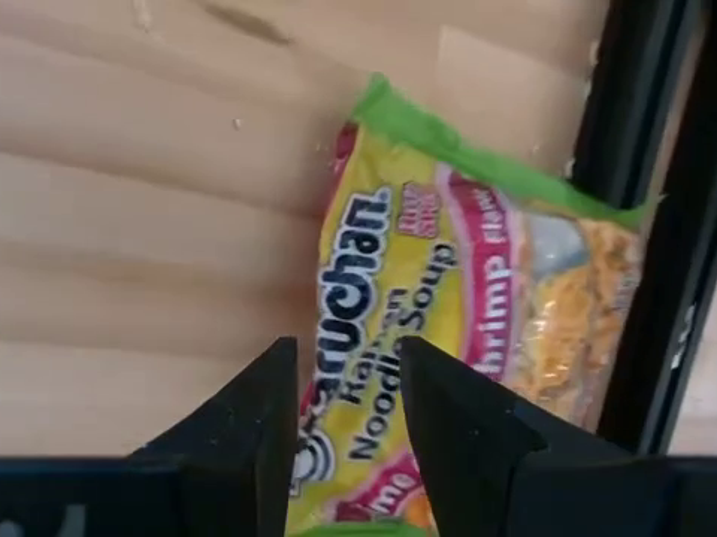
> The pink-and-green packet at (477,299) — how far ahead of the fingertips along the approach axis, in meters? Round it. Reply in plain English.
Projected onto the approach axis, the distance from the fingertips to the pink-and-green packet at (477,299) comes to 0.04 meters.
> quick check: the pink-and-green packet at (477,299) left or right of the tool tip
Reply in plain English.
Relative to the end effector, the pink-and-green packet at (477,299) falls on the right.
